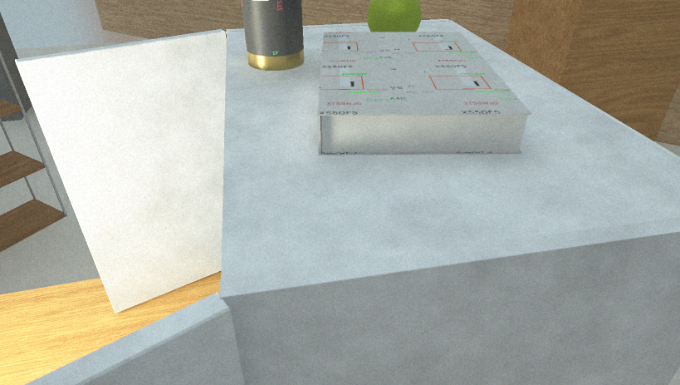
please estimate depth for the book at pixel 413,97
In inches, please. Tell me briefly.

The depth at the book at pixel 413,97 is 13.4 inches.

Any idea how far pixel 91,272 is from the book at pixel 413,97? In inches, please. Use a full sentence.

Taking depth into account, pixel 91,272 and the book at pixel 413,97 are 72.7 inches apart.

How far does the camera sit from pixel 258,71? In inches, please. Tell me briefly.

In camera coordinates, pixel 258,71 has a depth of 19.1 inches.

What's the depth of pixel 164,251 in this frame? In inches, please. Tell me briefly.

Pixel 164,251 sits 28.6 inches from the camera.

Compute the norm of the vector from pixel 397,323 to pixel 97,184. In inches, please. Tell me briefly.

The distance from pixel 397,323 to pixel 97,184 is 20.4 inches.

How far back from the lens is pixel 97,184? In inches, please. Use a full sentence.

Seen from the camera, pixel 97,184 lies at a depth of 24.4 inches.

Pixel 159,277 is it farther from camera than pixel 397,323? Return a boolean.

True

